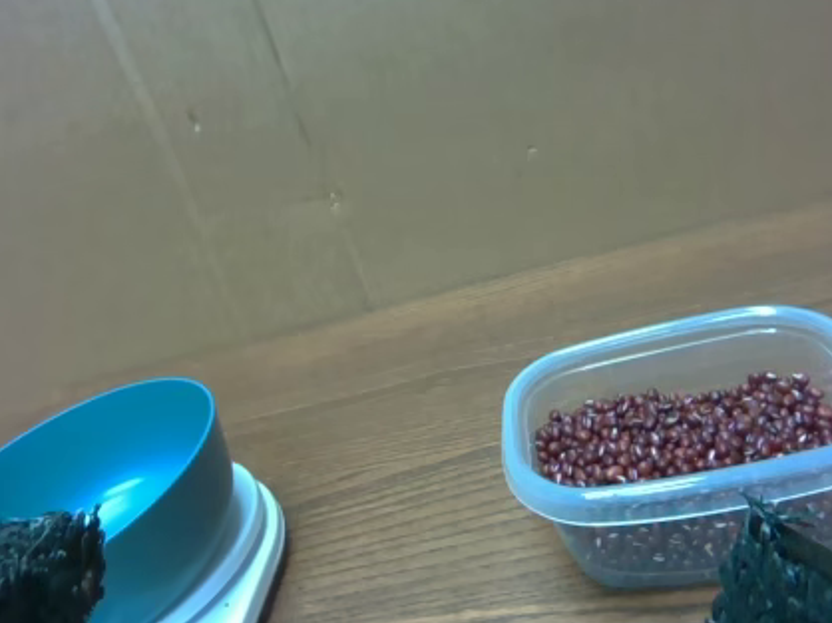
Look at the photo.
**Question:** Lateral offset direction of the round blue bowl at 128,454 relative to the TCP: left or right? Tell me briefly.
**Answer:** Going by the photo, left.

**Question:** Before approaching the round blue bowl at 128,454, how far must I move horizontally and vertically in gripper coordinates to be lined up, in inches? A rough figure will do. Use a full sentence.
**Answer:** It's 7 inches to the left and 7 inches down in the gripper's frame.

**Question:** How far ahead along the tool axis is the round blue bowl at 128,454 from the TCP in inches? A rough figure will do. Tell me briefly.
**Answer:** About 10 inches, forward only.

